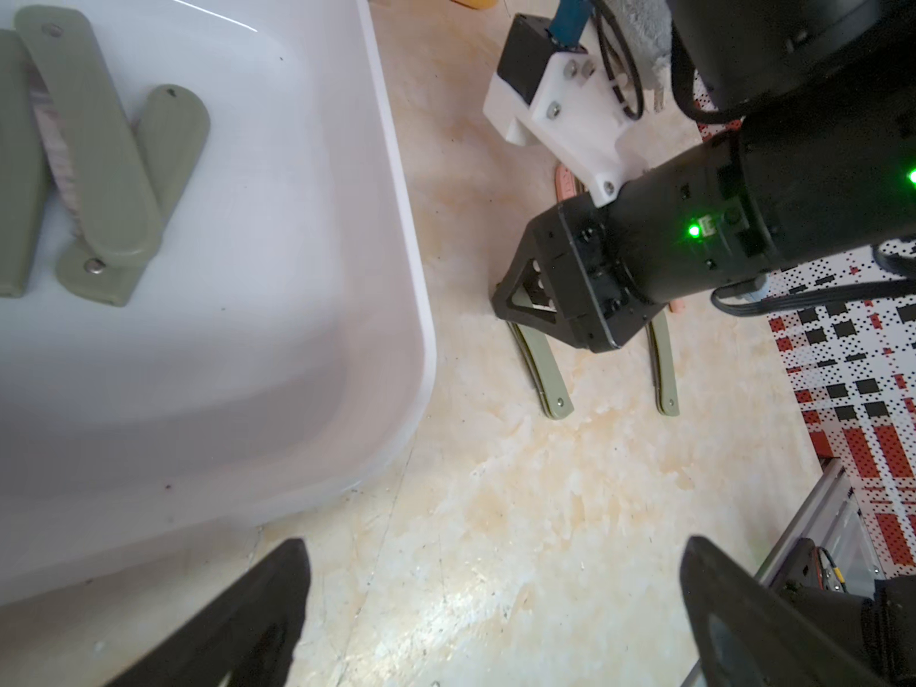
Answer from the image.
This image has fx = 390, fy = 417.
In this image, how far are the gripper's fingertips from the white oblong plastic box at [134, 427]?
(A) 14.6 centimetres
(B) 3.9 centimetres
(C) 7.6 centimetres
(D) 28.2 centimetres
(A)
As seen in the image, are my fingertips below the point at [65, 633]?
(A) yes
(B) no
(B)
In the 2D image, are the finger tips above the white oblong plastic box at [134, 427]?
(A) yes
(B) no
(B)
